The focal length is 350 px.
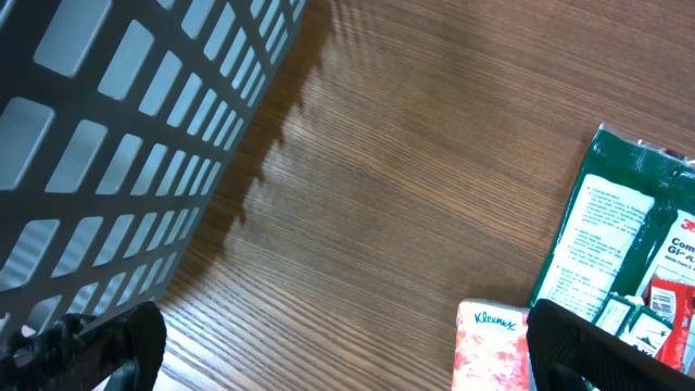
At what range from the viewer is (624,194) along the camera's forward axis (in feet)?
0.92

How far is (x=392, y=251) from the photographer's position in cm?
29.8

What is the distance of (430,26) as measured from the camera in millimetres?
309

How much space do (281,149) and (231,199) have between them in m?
0.06

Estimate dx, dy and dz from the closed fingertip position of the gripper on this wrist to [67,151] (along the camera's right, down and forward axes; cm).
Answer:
(-10.1, -5.0, 3.1)

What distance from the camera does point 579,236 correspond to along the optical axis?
0.921 ft

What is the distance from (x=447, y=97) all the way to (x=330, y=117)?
10.3 cm

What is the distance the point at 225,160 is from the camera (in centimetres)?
28.8

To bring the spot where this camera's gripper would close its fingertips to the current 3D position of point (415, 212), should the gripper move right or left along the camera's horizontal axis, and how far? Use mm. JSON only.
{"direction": "right", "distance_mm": 57}

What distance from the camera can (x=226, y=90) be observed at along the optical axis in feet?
0.73

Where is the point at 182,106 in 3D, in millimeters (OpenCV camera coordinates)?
(-87, -47, 184)

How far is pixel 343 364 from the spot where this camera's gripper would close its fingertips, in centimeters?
22.7

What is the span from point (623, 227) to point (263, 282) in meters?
0.30

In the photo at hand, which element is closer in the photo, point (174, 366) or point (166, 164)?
point (166, 164)

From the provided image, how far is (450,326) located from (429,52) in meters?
0.23

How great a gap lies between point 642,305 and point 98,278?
374 millimetres

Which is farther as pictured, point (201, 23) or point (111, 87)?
point (201, 23)

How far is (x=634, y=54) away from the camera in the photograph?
11.76 inches

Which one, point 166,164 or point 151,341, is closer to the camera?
point 151,341

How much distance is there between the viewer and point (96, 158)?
0.464 ft

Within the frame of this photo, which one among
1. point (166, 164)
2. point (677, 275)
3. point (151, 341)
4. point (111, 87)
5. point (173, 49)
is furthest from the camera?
point (677, 275)

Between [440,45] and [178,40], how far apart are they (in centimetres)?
22.7

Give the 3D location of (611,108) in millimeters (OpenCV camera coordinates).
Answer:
(223, -75, 297)

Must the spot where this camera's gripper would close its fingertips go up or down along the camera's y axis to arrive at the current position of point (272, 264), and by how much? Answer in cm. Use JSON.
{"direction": "down", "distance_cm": 2.5}

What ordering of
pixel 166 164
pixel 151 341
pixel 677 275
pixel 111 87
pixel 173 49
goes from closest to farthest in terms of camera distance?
pixel 151 341, pixel 111 87, pixel 173 49, pixel 166 164, pixel 677 275

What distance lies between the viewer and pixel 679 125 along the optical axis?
0.962ft

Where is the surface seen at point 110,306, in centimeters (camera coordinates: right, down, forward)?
(-14.8, 6.8, 21.6)
